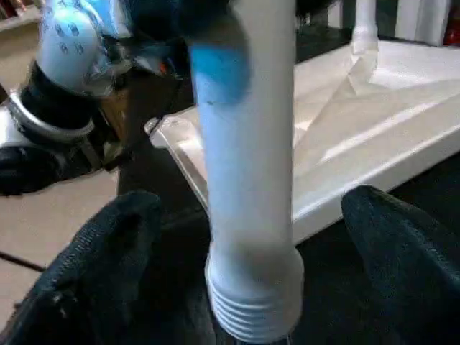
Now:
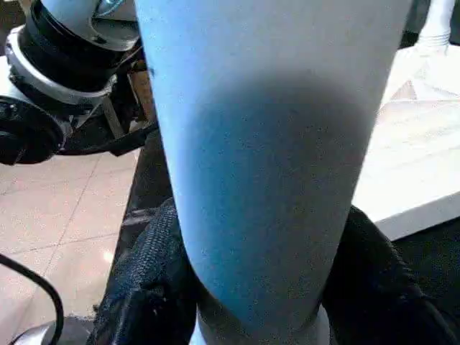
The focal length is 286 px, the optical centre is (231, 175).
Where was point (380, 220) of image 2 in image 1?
[325, 203]
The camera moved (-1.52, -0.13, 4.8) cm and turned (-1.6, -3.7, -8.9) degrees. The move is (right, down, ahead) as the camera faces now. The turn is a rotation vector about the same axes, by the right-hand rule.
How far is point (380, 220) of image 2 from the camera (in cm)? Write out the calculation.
Same point in image 1: (325, 203)
Lens distortion: small
Without the rotation = (325, 203) rotated by (1.6, 3.7, 8.9) degrees = (341, 211)
Parallax in x = 341 - 380 = -39 px
Pixels from centre = 341 - 231 = 110 px
Depth = (focal length * move right - pixels from centre * move ahead) / parallax = (286 * (-1.52) - 110 * 4.8) / (-39) = (-434.72 - 528) / (-39) = -962.72 / (-39) = 24.7 cm
